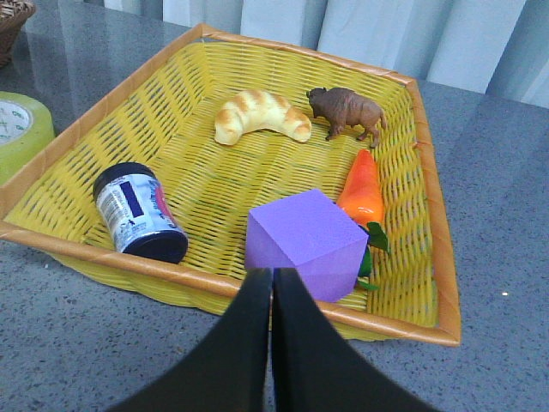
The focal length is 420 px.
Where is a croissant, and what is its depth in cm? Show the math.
Location: (256, 109)
Opposite edges: (215, 118), (304, 114)
Size in the image = √((304 − 215)² + (118 − 114)²) = 89 px
Actual size ≈ 10.2 cm
Depth = focal length × actual size / size in the image = 420 × 10.2 / 89 = 48.1 cm
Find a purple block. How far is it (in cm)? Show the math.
Location: (302, 231)
Opposite edges: (249, 214), (359, 263)
Size in the image = √((359 − 249)² + (263 − 214)²) = 120 px
Actual size ≈ 8.4 cm
Depth = focal length × actual size / size in the image = 420 × 8.4 / 120 = 29.4 cm
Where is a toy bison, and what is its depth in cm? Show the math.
Location: (344, 107)
Opposite edges: (312, 109), (385, 123)
Size in the image = √((385 − 312)² + (123 − 109)²) = 74 px
Actual size ≈ 8.4 cm
Depth = focal length × actual size / size in the image = 420 × 8.4 / 74 = 47.7 cm
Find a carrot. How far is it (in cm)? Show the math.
Location: (361, 201)
Opposite edges: (341, 192), (378, 185)
Size in the image = √((378 − 341)² + (192 − 185)²) = 38 px
Actual size ≈ 3.4 cm
Depth = focal length × actual size / size in the image = 420 × 3.4 / 38 = 37.6 cm
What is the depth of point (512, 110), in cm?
65.4
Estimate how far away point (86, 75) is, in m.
0.54
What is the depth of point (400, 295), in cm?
28.9
